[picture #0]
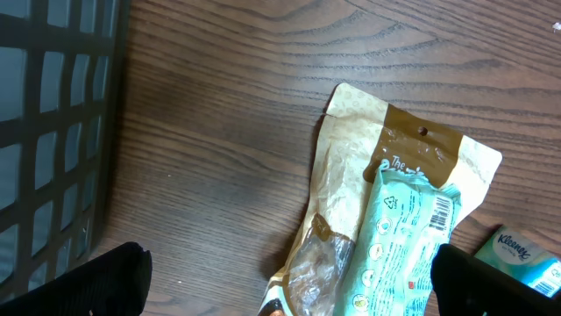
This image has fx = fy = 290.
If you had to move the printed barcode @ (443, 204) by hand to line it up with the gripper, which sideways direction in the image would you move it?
left
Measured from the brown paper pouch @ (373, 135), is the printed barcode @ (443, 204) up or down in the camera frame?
down
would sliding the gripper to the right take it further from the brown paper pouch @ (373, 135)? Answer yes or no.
no
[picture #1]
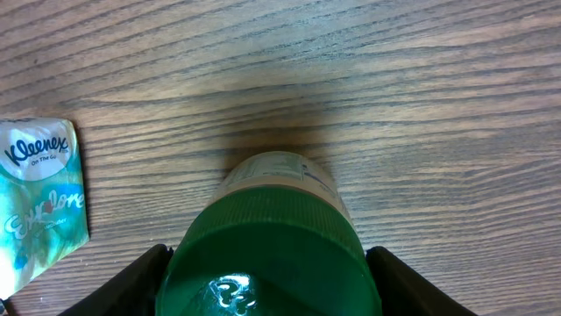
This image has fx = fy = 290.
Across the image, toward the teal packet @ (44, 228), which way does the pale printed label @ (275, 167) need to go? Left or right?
left
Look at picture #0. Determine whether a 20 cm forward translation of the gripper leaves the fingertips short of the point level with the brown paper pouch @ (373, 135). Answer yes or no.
no
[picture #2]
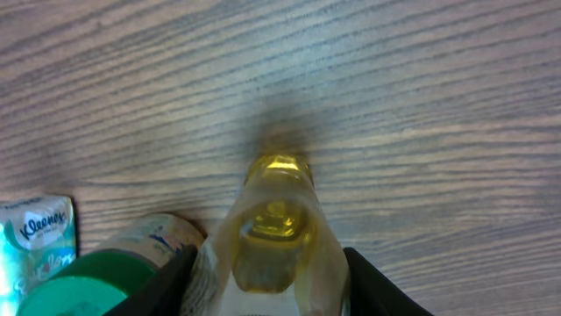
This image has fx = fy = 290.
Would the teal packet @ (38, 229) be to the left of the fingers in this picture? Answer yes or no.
yes
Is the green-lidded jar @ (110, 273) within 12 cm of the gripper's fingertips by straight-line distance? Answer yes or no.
yes
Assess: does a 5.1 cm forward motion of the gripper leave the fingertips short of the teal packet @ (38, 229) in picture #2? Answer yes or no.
yes
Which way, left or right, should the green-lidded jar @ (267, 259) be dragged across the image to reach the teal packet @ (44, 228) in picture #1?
left
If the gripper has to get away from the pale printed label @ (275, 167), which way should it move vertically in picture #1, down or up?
down
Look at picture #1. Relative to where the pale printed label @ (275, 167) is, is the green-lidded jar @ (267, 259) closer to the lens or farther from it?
closer
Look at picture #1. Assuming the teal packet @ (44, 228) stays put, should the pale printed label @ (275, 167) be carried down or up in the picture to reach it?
down
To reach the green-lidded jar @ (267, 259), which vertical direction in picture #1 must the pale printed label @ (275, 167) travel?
down
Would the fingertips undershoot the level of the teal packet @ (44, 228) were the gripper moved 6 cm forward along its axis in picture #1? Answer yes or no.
no
